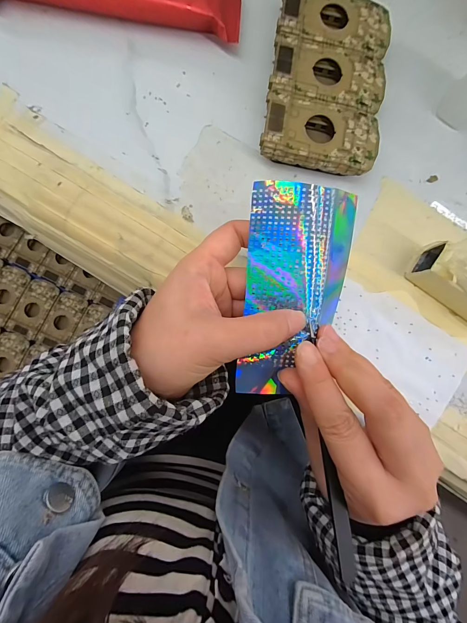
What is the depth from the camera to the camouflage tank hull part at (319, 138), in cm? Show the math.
Edges: (264, 122), (379, 147)
True size across the line of sight ≈ 9.9 cm
Size in the image = √((379 - 264)² + (147 - 122)²) = 118 px
Focal length ≈ 290 px
Distance = focal length · true size / size in the image = 290 · 9.9 / 118 = 24.3 cm
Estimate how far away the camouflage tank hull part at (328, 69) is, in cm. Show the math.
Edges: (274, 57), (385, 90)
True size across the line of sight ≈ 9.9 cm
Size in the image = √((385 - 274)² + (90 - 57)²) = 116 px
Distance = focal length · true size / size in the image = 290 · 9.9 / 116 = 24.8 cm
